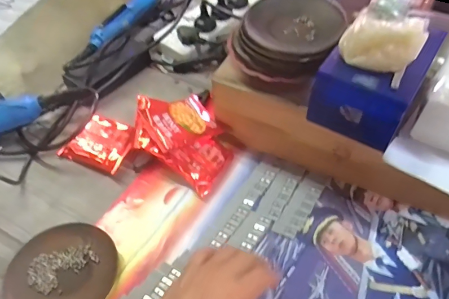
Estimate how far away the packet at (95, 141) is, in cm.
53.6
